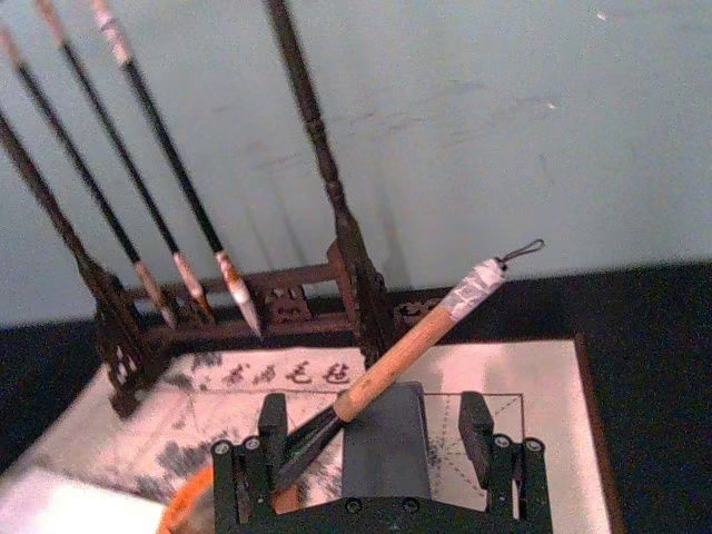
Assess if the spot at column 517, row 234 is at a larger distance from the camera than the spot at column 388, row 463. yes
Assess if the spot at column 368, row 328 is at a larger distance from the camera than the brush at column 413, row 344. yes
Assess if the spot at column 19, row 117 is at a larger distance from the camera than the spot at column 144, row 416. yes
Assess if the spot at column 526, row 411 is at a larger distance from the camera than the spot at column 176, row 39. no
